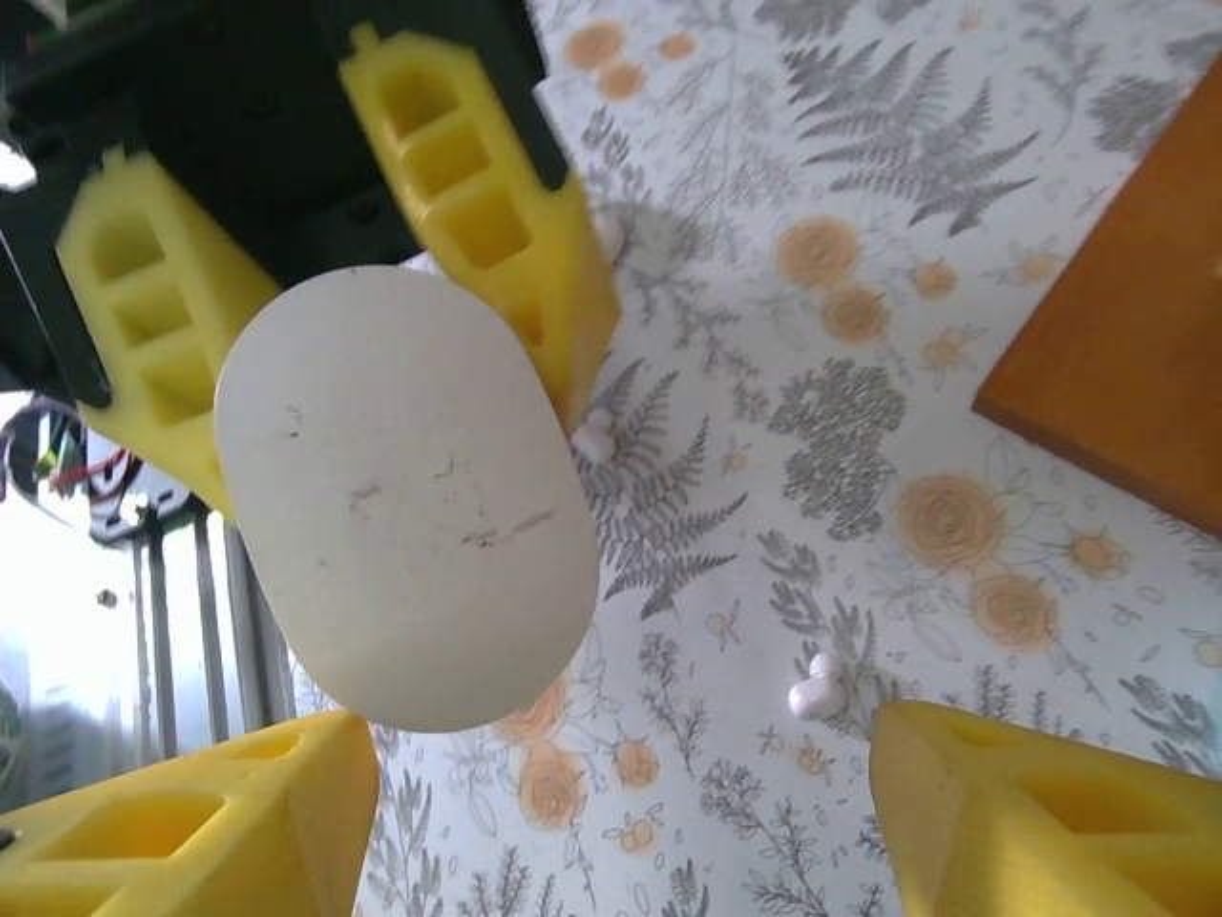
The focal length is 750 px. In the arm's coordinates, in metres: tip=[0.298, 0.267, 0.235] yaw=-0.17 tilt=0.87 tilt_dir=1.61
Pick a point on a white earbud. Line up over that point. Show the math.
White earbud: at (821, 696)
Spot straight below the gripper: (757, 762)
Offset right in the picture ~ 0.028 m
Offset up in the picture ~ 0.022 m
Picture right, in the arm's axes = (cos(yaw), sin(yaw)) = (cos(-0.17), sin(-0.17)) = (0.986, -0.169)
Picture up, in the arm's axes = (-sin(yaw), cos(yaw)) = (0.169, 0.986)
Move = offset right * picture right + offset up * picture up = 0.028 * (0.986, -0.169) + 0.022 * (0.169, 0.986) = (0.031, 0.017) m
Goal = tip + move = (0.298, 0.267) + (0.031, 0.017) = (0.329, 0.284) m
Length of the move = sqrt(0.031**2 + 0.017**2) = 0.035 m
Lined up already (within 0.02 m)? 0.035 >= 0.02, so no
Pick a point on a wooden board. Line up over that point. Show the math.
Wooden board: at (1110, 381)
Spot straight below the gripper: (757, 762)
Offset right in the picture ~ 0.152 m
Offset up in the picture ~ 0.136 m
Picture right, in the arm's axes = (cos(yaw), sin(yaw)) = (cos(-0.17), sin(-0.17)) = (0.986, -0.169)
Picture up, in the arm's axes = (-sin(yaw), cos(yaw)) = (0.169, 0.986)
Move = offset right * picture right + offset up * picture up = 0.152 * (0.986, -0.169) + 0.136 * (0.169, 0.986) = (0.173, 0.108) m
Goal = tip + move = (0.298, 0.267) + (0.173, 0.108) = (0.471, 0.375) m
Length of the move = sqrt(0.173**2 + 0.108**2) = 0.204 m
Lined up already (within 0.02 m)? 0.204 >= 0.02, so no
